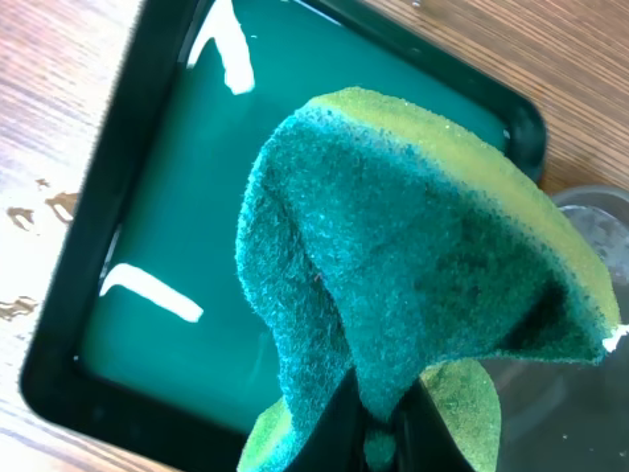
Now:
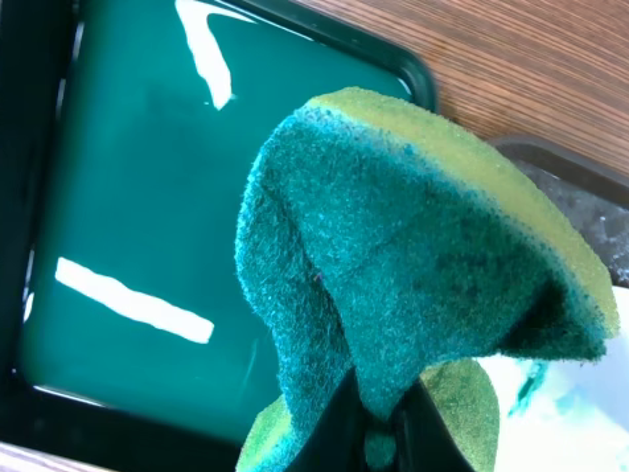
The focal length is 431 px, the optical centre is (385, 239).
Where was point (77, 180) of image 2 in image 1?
[165, 180]
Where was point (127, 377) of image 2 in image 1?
[183, 375]
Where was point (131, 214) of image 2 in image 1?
[214, 219]
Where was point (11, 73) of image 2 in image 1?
[133, 76]
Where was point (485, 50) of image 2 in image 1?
[581, 100]
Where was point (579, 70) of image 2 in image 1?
out of view
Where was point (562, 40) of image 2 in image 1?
out of view
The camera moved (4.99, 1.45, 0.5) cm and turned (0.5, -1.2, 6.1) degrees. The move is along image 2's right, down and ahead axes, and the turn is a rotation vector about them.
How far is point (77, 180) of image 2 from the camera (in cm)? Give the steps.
Same point in image 1: (165, 180)
Lens distortion: small
With the camera's turn undone = (165, 180) rotated by (-0.5, 1.2, -6.1) degrees = (172, 207)
Shift in x = 172 - 77 = 95 px
Pixels from centre = 172 - 385 = -213 px
Depth = (focal length · move right - pixels from centre · move ahead) / shift = (431 · 4.99 - (-213) · 0.5) / 95 = (2150.69 - (-106.5)) / 95 = 2257.19 / 95 = 23.8 cm
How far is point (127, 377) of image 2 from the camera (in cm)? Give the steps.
Same point in image 1: (183, 375)
Lens distortion: small
With the camera's turn undone = (183, 375) rotated by (-0.5, 1.2, -6.1) degrees = (209, 398)
Shift in x = 209 - 127 = 82 px
Pixels from centre = 209 - 385 = -176 px
Depth = (focal length · move right - pixels from centre · move ahead) / shift = (431 · 4.99 - (-176) · 0.5) / 82 = (2150.69 - (-88)) / 82 = 2238.69 / 82 = 27.3 cm
